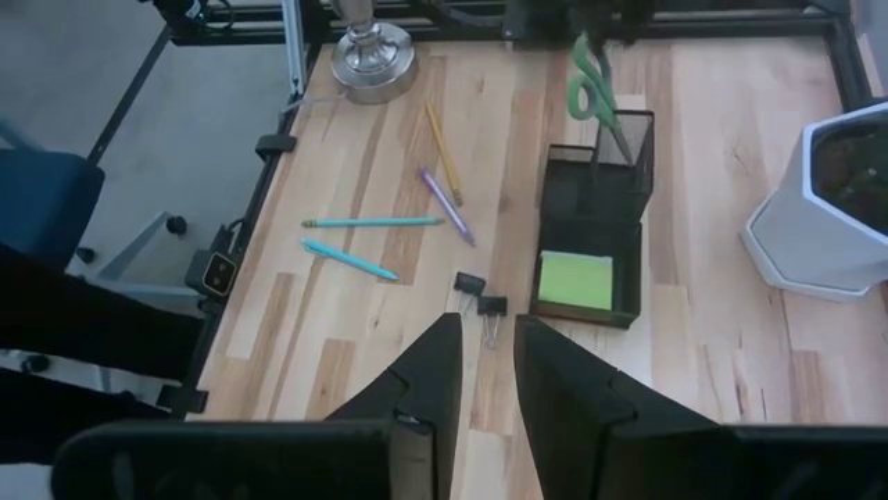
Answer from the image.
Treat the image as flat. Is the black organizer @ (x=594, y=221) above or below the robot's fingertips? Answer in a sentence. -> The black organizer @ (x=594, y=221) appears above the robot's fingertips in the image.
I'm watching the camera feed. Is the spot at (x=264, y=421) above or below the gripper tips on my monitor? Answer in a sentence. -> In the picture, the spot at (x=264, y=421) is below the gripper tips.
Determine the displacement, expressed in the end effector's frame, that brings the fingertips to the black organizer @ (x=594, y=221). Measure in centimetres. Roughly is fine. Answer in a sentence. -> Measured from the fingertips in the gripper frame, the black organizer @ (x=594, y=221) lies 15 centimetres right, 8 centimetres down and 38 centimetres forward.
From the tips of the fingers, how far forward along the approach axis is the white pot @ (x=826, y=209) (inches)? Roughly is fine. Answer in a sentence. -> Depth-wise, along the approach, the white pot @ (x=826, y=209) lies in front of the fingers by 10 inches.
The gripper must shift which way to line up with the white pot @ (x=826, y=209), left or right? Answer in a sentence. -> Relative to my fingers, the white pot @ (x=826, y=209) is on my right.
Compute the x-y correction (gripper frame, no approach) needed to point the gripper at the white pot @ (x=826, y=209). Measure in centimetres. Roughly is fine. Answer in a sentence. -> Aligning the claw with the white pot @ (x=826, y=209) in the gripper's own frame takes 29 centimetres right and 4 centimetres down.
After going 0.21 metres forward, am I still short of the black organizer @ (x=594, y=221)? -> Yes
